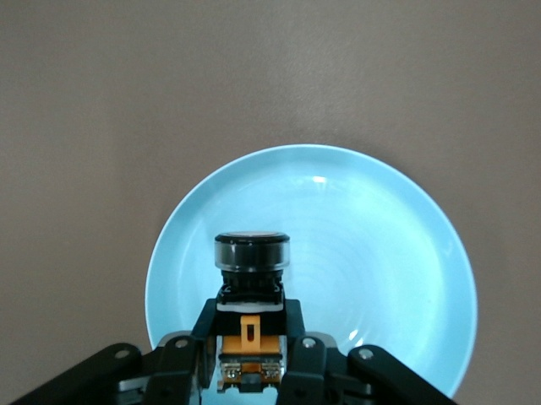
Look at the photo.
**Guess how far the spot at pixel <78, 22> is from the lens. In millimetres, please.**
The spot at pixel <78, 22> sits about 206 millimeters away.

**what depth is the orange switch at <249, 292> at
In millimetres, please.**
About 141 millimeters from the camera.

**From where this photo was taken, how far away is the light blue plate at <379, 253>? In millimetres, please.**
192 millimeters, roughly.

